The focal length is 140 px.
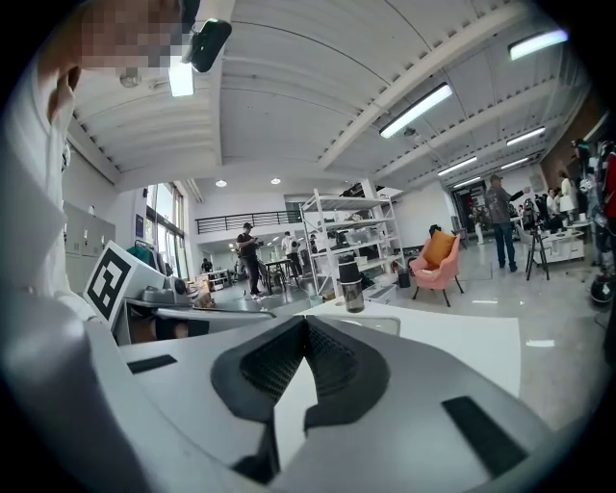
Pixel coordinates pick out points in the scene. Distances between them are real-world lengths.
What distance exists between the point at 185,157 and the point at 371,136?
3227 mm

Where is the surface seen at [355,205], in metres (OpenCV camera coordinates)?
(1.031, -0.808, 2.915)

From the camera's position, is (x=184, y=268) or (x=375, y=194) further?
(x=184, y=268)

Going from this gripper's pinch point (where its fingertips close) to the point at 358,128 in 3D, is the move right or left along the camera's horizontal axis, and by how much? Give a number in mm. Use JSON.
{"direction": "right", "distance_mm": 790}

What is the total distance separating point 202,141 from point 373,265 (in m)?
3.437

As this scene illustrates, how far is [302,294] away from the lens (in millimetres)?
2970

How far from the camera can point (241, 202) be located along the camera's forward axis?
7.307 m

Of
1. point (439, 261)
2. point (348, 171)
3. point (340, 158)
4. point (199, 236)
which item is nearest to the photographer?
point (439, 261)

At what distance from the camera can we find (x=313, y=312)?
0.693 meters

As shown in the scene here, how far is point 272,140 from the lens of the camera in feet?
6.652

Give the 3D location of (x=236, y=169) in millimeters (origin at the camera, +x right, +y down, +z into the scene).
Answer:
(-1170, -1234, 2130)

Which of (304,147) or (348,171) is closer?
(304,147)

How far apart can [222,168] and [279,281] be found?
310.6 cm

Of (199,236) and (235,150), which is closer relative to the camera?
(235,150)

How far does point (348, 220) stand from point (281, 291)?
230.6 cm

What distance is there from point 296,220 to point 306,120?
6.139 meters

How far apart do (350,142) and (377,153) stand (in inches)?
45.76

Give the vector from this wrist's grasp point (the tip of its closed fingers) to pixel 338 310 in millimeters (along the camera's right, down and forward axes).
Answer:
(159, 267, 546)

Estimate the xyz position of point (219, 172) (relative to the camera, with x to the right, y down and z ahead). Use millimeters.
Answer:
(-1403, -1153, 2013)

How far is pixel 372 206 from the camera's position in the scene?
3.288 m

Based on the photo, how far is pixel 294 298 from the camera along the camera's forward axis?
107.33 inches

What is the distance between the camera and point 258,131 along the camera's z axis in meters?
1.770

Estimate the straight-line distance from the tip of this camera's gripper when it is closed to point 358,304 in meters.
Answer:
0.568

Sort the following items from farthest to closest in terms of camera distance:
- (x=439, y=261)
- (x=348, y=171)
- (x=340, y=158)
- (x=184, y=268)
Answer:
(x=184, y=268), (x=348, y=171), (x=340, y=158), (x=439, y=261)

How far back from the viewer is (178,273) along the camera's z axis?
430.5 cm

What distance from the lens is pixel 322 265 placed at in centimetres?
243.5

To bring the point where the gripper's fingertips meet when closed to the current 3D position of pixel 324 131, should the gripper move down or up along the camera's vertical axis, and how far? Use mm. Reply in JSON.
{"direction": "up", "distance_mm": 1897}
